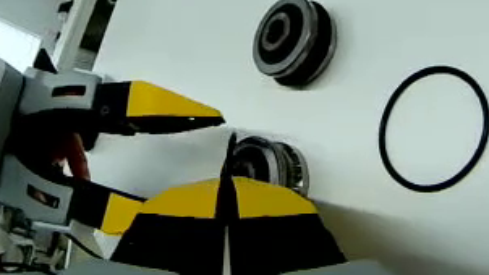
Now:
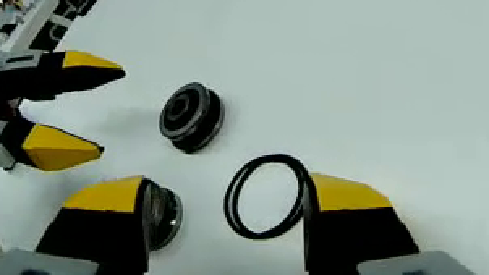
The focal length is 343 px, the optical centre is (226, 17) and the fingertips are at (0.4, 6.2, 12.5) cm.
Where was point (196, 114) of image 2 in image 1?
[304, 36]
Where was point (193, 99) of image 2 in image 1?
[294, 18]
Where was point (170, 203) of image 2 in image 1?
[290, 159]
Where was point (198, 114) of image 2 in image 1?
[305, 35]
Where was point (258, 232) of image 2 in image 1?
[423, 181]
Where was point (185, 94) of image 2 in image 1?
[281, 13]
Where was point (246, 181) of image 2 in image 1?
[393, 111]
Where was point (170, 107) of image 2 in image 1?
[264, 33]
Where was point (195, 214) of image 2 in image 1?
[326, 167]
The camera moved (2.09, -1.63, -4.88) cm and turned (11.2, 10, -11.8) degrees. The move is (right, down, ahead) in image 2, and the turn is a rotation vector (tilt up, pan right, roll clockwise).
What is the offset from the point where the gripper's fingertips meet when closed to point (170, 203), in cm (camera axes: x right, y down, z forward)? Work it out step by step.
In image 1: (290, 159)
Lens distortion: too large to triangulate
Depth by eye ≈ 17.1 cm
Right of the camera ≈ -3.1 cm
Down from the camera ≈ 10.4 cm
Offset = (right, down, depth) − fingertips = (-3.1, 10.4, 17.1) − (0.4, 6.2, 12.5) = (-3.5, 4.2, 4.6) cm
Between the fingers? no
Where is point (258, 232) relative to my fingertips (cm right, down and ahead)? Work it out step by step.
In image 1: (423, 181)
Lens distortion: too large to triangulate
Depth by eye ≈ 13.5 cm
Right of the camera ≈ 1.4 cm
Down from the camera ≈ 9.8 cm
Offset = (right, down, depth) − fingertips = (1.4, 9.8, 13.5) − (0.4, 6.2, 12.5) = (1.0, 3.6, 1.0) cm
Between the fingers? no
